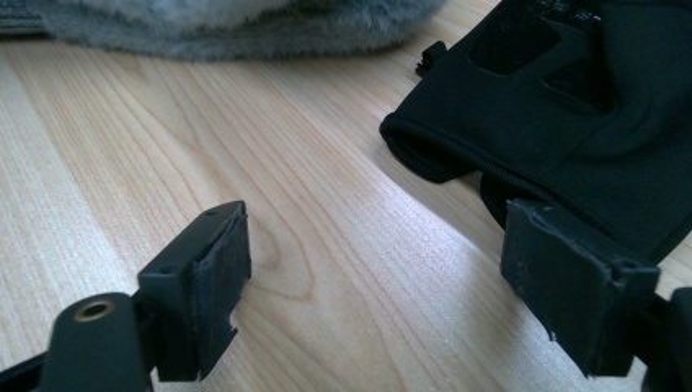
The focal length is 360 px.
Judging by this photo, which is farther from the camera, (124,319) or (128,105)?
(128,105)

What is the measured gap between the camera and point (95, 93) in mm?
136

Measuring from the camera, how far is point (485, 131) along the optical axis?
10.5 cm

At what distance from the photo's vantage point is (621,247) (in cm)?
6.1

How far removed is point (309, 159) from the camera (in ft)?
0.40

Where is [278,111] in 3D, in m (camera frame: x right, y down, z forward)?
(-0.025, -0.031, 0.132)

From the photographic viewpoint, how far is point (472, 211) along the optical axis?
111 millimetres

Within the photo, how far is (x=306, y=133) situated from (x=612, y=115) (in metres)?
0.10

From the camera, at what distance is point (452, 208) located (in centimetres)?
11.2

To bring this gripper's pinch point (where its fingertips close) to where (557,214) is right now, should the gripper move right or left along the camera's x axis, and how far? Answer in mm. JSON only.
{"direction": "right", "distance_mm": 37}

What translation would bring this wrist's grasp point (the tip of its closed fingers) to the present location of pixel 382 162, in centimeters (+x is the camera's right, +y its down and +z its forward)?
(0.4, -1.8, 0.8)

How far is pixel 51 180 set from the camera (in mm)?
116

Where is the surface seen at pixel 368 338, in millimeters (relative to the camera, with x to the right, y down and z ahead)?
(6, 37, 93)

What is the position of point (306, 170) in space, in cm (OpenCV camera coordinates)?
(-1.3, -0.8, 11.9)

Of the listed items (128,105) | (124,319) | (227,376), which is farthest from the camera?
(128,105)

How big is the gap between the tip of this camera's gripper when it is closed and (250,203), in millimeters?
39

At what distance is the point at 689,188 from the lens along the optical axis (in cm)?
9.5

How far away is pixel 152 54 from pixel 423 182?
4.83 inches

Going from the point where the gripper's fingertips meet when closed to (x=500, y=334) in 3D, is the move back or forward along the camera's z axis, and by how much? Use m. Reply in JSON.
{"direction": "back", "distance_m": 0.019}

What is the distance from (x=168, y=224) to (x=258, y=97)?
0.189ft

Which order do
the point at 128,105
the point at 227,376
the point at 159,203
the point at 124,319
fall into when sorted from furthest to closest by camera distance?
1. the point at 128,105
2. the point at 159,203
3. the point at 227,376
4. the point at 124,319

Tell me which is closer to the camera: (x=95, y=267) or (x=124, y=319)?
(x=124, y=319)

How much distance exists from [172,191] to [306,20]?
3.25 inches

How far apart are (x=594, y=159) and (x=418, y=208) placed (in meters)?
0.05

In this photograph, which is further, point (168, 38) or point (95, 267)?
point (168, 38)

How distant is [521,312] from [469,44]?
94 mm

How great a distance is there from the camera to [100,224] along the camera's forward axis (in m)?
0.11
